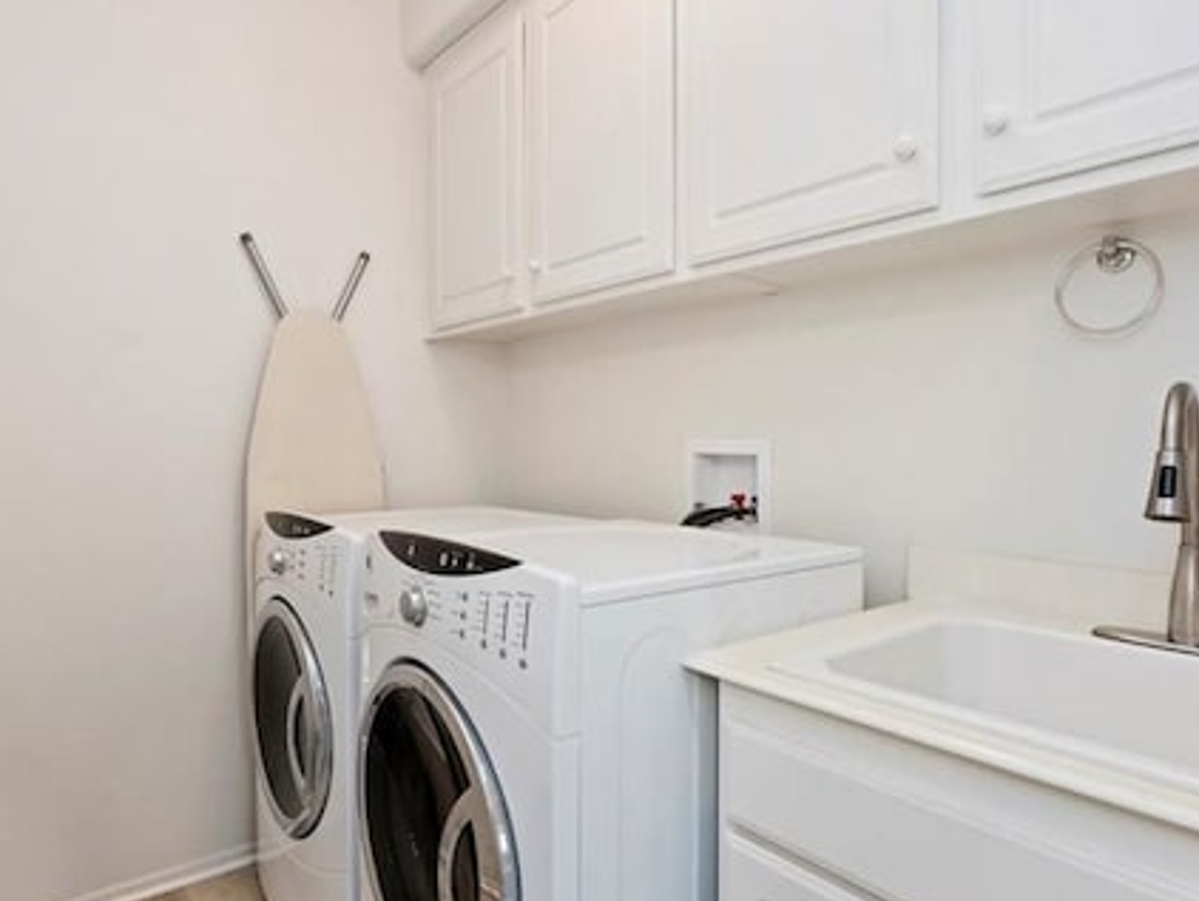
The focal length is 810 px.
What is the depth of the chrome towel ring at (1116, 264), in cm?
128.7
